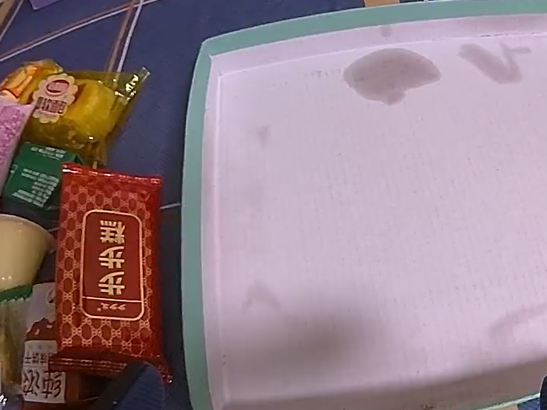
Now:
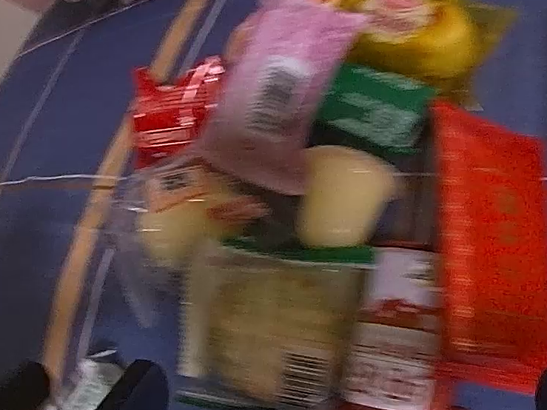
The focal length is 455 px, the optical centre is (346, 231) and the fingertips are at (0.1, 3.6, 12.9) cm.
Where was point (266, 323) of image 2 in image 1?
out of view
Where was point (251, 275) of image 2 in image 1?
out of view
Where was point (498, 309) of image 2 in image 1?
[97, 316]
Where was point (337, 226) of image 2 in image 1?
[3, 275]
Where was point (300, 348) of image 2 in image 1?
out of view
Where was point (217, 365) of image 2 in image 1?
out of view
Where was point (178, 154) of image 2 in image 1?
out of view
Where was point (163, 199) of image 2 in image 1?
out of view
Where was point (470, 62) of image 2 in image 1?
[105, 125]
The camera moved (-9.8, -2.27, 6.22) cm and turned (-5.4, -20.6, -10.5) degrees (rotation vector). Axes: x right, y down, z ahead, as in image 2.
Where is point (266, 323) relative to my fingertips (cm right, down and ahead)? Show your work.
In image 1: out of view, so can't triangulate
Depth by eye ≈ 16.0 cm
Right of the camera = (x - centre x) * depth / focal length = (266 - 346) * 16.0 / 455 = -2.8 cm
Down from the camera = (y - centre y) * depth / focal length = (323 - 231) * 16.0 / 455 = 3.2 cm
Offset = (right, down, depth) - fingertips = (-2.8, 3.2, 16.0) - (0.1, 3.6, 12.9) = (-2.9, -0.4, 3.1) cm
Would the fingertips close on that exact spot? no
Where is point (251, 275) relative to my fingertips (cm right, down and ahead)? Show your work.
In image 1: out of view, so can't triangulate
Depth by eye ≈ 17.0 cm
Right of the camera = (x - centre x) * depth / focal length = (251 - 346) * 17.0 / 455 = -3.5 cm
Down from the camera = (y - centre y) * depth / focal length = (275 - 231) * 17.0 / 455 = 1.6 cm
Offset = (right, down, depth) - fingertips = (-3.5, 1.6, 17.0) - (0.1, 3.6, 12.9) = (-3.6, -2.0, 4.1) cm
Would the fingertips close on that exact spot? no
